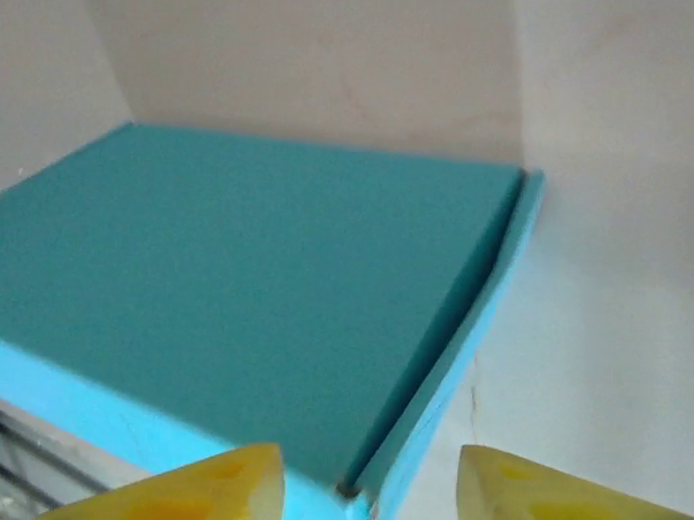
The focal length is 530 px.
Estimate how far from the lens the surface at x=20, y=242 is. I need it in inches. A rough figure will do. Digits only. 7
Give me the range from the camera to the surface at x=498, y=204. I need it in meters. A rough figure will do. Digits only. 0.16
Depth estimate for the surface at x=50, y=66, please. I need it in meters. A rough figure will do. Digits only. 0.33
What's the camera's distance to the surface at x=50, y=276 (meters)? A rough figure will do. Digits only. 0.16
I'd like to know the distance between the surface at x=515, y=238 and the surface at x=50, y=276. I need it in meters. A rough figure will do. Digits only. 0.14
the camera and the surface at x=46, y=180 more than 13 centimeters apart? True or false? true
